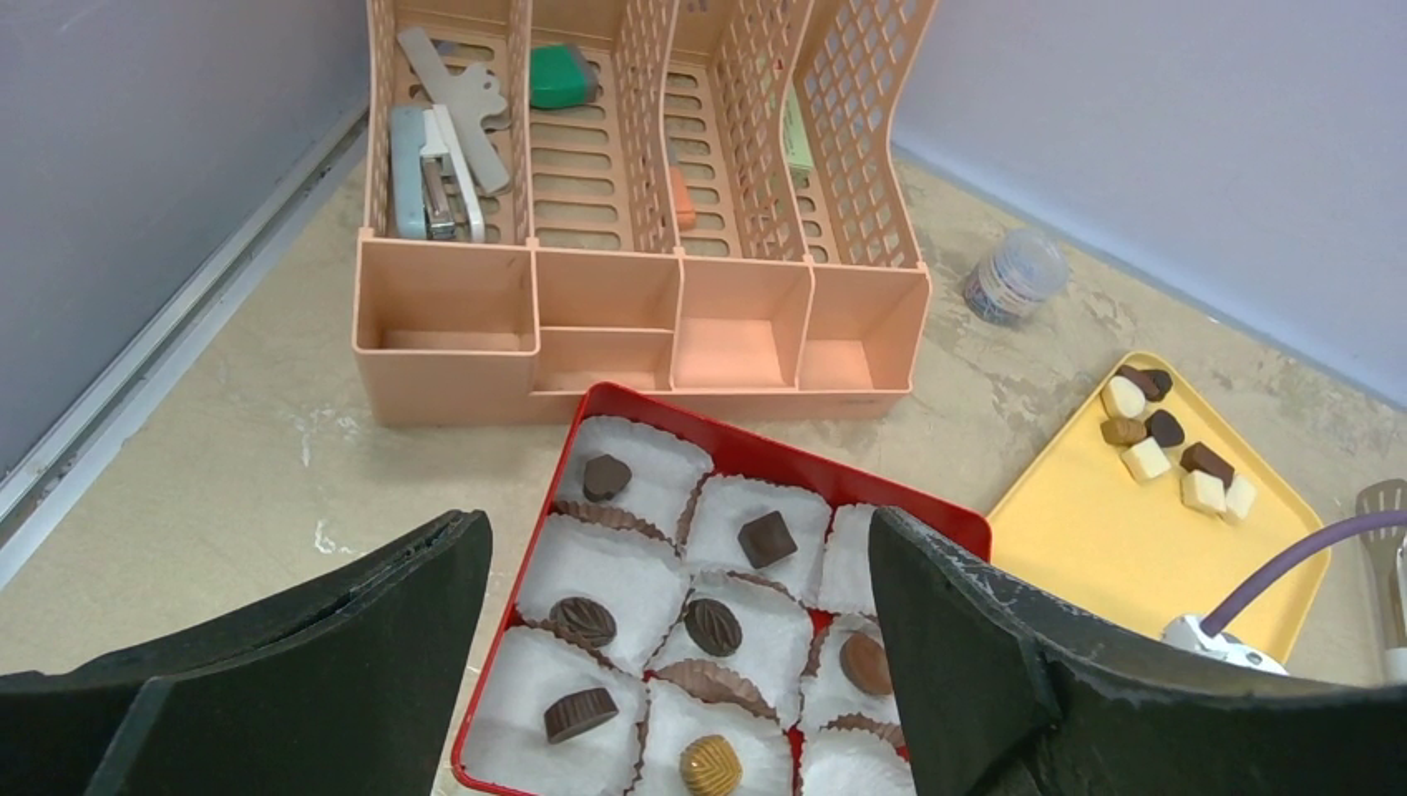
Question: If the camera had to face away from the yellow tray at pixel (1100, 538), which way would it rotate, left or right?
Answer: left

Question: Suppose the robot wants the small round container at pixel (1017, 277) to leave its view as fast as possible. Should it rotate the camera right or left?
Answer: left

